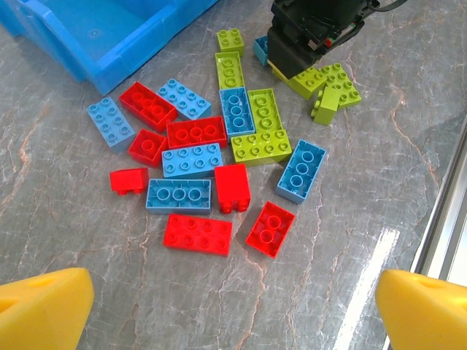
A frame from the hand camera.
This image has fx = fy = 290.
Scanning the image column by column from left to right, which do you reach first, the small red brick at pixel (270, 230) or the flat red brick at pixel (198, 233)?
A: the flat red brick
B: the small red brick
A
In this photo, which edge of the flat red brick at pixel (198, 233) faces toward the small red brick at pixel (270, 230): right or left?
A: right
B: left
A
